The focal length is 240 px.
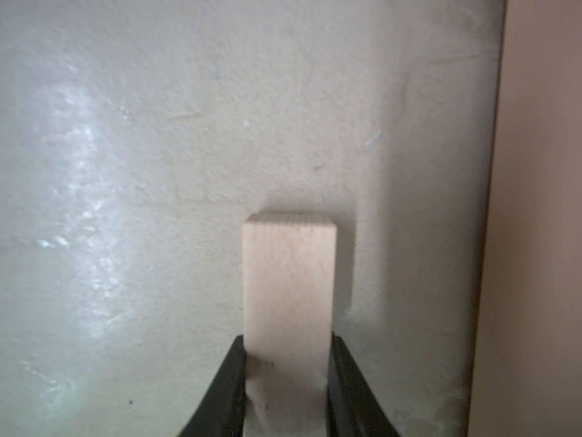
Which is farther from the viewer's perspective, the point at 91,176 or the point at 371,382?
the point at 371,382

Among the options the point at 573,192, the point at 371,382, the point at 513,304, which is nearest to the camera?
the point at 573,192

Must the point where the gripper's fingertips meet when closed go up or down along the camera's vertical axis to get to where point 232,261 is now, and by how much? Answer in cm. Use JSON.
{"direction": "up", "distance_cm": 3.5}

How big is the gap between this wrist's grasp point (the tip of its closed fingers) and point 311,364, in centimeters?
1.5

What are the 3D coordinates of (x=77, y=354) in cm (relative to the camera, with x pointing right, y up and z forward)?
(-8.1, -4.8, 9.2)

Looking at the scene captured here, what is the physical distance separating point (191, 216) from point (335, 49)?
0.078m

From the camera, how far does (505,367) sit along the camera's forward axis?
99mm

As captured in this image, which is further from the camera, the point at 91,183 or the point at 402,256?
the point at 402,256

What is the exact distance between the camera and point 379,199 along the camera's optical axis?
10.0cm

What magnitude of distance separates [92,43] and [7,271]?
0.078m

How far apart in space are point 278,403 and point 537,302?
94 mm

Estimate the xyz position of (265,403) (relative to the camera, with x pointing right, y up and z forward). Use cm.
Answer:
(-0.9, -5.9, 8.4)

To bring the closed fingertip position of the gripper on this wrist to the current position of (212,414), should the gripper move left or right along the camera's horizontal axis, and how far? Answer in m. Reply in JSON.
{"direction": "left", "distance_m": 0.019}

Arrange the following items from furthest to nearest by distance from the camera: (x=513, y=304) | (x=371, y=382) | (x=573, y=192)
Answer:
(x=371, y=382)
(x=513, y=304)
(x=573, y=192)

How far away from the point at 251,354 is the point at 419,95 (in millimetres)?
110

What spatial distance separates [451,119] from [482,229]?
0.048 m

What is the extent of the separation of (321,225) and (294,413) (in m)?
0.061

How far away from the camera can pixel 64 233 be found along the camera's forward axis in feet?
0.277

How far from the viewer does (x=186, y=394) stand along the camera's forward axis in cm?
10.1

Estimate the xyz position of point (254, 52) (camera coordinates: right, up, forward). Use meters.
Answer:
(-0.013, 0.055, 0.086)

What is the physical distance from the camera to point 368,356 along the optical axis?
11.1cm

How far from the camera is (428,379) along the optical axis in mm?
121

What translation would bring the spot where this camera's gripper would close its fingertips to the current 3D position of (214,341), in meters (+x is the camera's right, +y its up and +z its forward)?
(-0.031, 0.004, 0.004)

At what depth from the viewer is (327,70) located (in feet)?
0.298

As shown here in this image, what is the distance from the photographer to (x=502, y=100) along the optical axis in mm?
92

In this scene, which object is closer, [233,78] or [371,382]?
[233,78]

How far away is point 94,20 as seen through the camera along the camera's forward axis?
77 mm
